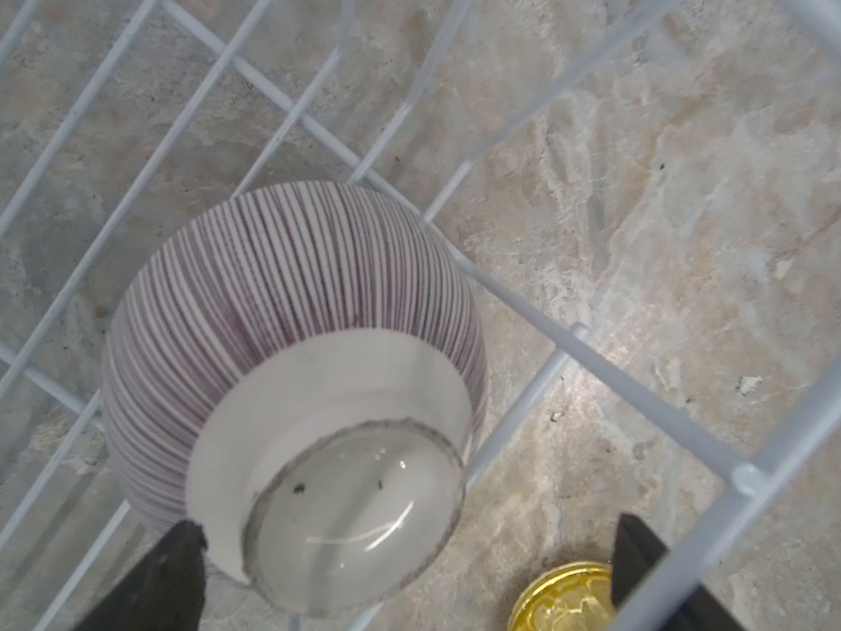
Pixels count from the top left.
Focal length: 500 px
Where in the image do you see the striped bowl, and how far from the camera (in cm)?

(290, 335), 11 centimetres

